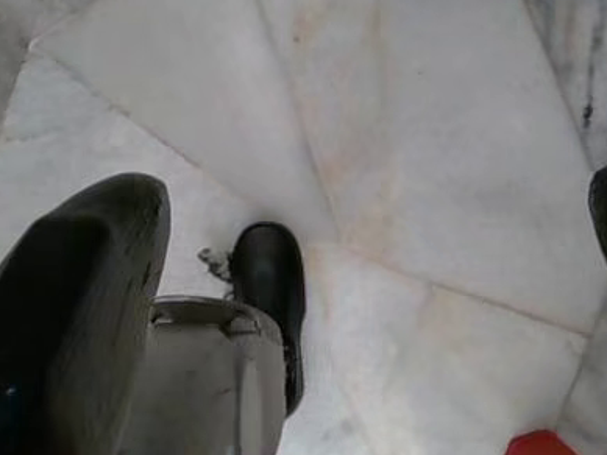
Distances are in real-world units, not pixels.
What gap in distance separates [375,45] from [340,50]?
0.035 m

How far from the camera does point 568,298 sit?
0.658 m

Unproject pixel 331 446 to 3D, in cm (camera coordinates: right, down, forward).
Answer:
(2.9, 22.8, 68.6)

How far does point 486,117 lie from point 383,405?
0.317 m

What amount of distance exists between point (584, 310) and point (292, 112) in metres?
0.360

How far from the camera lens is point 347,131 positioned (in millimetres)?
640

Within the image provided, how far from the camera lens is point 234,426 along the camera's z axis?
272 millimetres

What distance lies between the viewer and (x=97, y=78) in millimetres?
632

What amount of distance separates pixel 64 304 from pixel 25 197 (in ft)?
2.121

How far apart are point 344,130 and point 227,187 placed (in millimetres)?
134

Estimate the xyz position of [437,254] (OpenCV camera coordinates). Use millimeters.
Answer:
(137, 27, 655)

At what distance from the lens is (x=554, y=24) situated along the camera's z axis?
0.623m

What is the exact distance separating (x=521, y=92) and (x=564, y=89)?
0.043 m

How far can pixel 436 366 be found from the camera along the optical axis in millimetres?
671

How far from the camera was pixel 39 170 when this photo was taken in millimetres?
646

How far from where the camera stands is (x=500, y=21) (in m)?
0.622

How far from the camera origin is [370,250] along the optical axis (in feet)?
2.151

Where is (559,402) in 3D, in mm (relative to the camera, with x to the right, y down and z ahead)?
(263, 179, 674)
